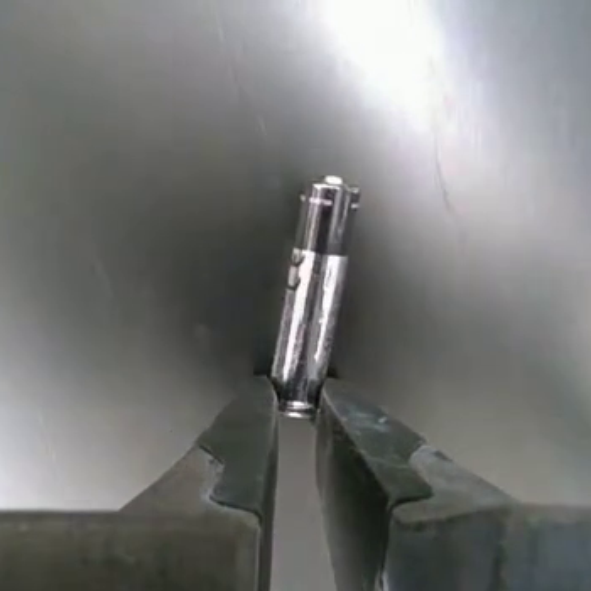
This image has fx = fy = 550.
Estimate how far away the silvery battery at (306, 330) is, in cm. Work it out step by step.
Physical span ≈ 4.7 cm
Opposite edges: (292, 417), (332, 177)
Span in the image = √((332 − 292)² + (417 − 177)²) = 243 px
Depth = focal length × physical span ÷ span in the image = 550 × 4.7 ÷ 243 = 10.6 cm
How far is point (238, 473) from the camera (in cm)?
6.7
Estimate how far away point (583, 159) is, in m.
0.098
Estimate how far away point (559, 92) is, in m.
0.096
